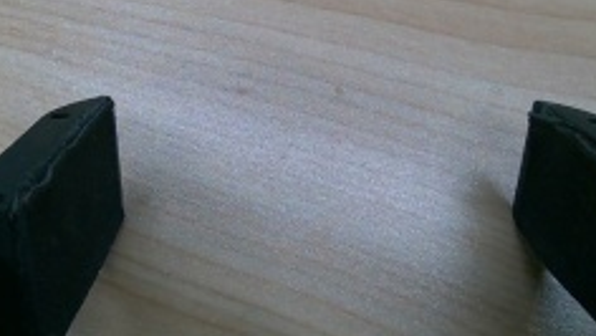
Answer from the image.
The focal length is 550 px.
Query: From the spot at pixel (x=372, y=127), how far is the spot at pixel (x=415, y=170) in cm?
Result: 1.2cm
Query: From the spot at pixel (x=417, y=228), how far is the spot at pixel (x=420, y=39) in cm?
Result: 4.3cm
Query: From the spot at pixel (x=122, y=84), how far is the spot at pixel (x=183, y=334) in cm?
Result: 5.2cm
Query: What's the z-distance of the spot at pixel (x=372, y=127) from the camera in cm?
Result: 11.2cm
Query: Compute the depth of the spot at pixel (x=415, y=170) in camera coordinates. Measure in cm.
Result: 10.8cm
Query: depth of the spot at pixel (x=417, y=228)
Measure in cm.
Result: 10.4cm
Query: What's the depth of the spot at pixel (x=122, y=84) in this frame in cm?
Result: 11.3cm
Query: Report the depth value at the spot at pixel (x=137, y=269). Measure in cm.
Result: 9.9cm
